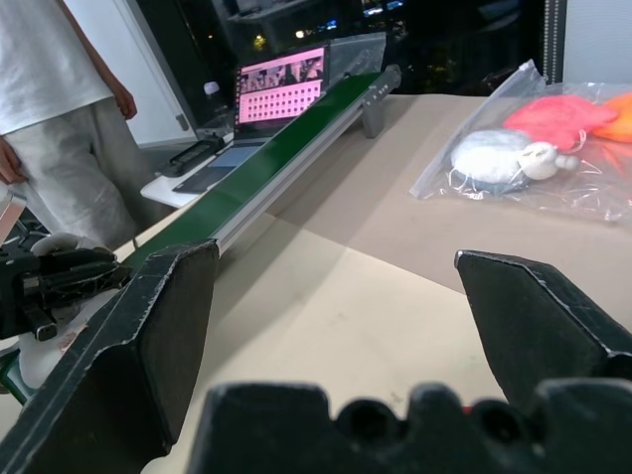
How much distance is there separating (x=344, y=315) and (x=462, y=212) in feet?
0.568

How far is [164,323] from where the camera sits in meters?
0.065

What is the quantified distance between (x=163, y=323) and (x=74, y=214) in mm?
1047

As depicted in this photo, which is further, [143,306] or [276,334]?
[276,334]

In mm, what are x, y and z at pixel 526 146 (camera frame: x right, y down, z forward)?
(215, -92, 399)

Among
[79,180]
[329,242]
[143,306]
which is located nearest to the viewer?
[143,306]

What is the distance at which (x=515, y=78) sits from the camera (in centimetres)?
55.3

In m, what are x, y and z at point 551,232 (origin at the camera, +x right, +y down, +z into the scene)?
(0.209, -0.005, 0.347)

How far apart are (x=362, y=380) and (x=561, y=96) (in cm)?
40.5

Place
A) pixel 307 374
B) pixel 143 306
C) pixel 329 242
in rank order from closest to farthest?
1. pixel 143 306
2. pixel 307 374
3. pixel 329 242

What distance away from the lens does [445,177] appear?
18.00 inches

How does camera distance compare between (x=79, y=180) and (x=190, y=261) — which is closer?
(x=190, y=261)

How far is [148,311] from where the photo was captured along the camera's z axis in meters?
0.062

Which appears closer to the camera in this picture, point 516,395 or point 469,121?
point 516,395

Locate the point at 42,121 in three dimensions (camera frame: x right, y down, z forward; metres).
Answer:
(-0.633, -0.267, 0.889)

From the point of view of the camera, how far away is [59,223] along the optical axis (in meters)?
0.948

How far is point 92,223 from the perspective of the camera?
965 millimetres

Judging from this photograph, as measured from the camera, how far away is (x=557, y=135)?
1.340ft

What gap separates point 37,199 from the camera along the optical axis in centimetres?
93.9

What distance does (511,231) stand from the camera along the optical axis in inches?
14.42

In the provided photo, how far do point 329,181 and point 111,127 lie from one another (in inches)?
28.00

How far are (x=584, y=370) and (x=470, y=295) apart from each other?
0.128ft

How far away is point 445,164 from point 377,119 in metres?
0.204
